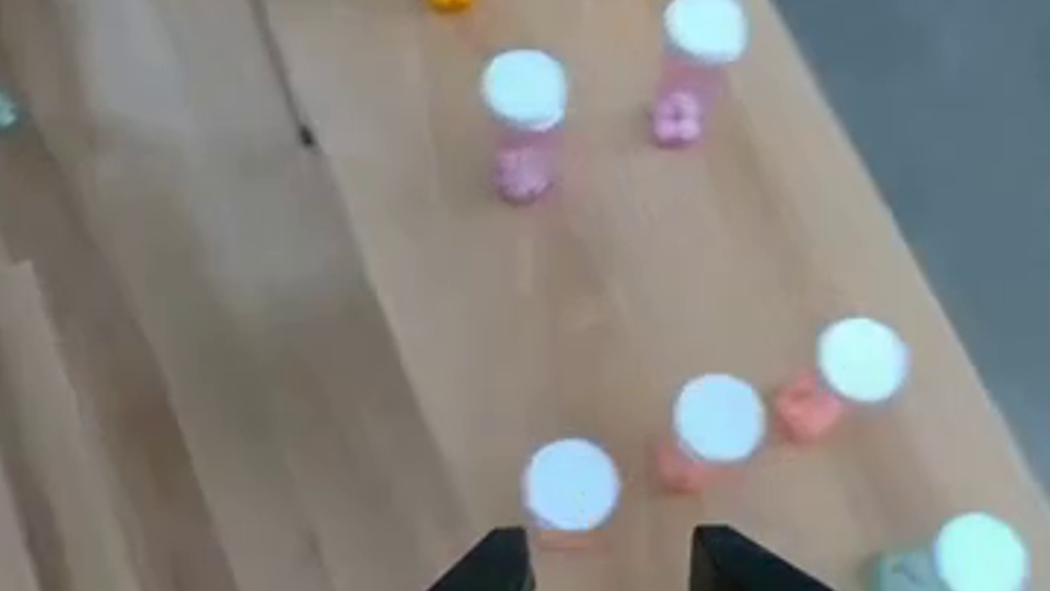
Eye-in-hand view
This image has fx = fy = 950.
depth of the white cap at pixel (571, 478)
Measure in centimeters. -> 26.8
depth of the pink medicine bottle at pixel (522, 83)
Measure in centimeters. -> 30.4
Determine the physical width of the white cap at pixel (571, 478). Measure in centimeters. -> 2.6
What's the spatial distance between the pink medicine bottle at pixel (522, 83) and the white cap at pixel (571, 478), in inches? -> 5.1
